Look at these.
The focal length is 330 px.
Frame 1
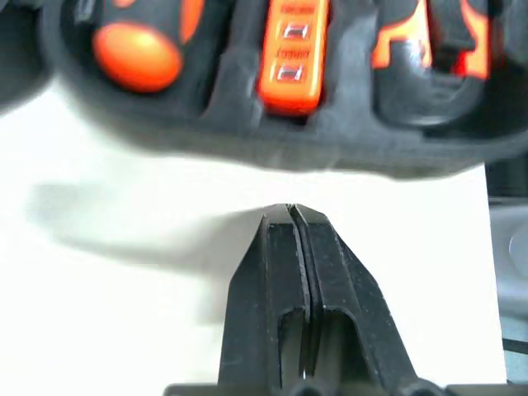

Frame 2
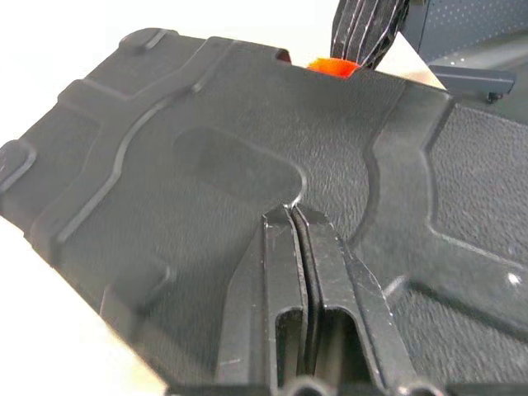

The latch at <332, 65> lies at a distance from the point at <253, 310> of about 11.4cm.
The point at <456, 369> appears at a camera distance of 9.5cm.
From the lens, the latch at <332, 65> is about 13.8cm away.
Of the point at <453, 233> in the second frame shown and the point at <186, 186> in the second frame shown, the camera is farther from the point at <186, 186> in the second frame shown.
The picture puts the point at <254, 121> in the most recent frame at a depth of 15.3cm.
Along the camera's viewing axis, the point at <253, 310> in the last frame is 6.1cm out.
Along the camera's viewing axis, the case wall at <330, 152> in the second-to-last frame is 8.5cm out.
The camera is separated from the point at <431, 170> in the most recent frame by 12.0cm.
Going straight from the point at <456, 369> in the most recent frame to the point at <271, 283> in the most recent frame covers 7.1cm.
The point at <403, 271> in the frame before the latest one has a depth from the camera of 10.4cm.
